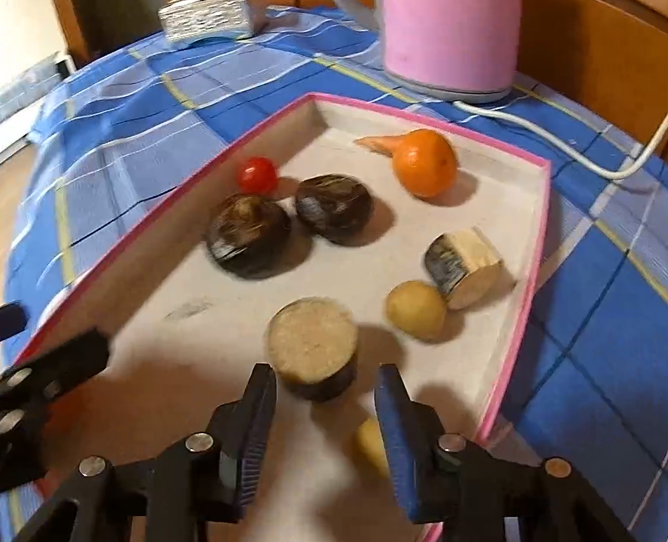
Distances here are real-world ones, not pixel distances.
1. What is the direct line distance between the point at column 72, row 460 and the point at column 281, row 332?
roughly 12.5 cm
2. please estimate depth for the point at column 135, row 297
roughly 18.0 cm
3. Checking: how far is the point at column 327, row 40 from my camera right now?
roughly 44.5 cm
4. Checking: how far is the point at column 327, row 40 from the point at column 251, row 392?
roughly 50.5 cm
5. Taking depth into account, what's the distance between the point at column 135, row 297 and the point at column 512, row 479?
roughly 19.3 cm
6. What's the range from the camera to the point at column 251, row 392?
roughly 9.8 cm
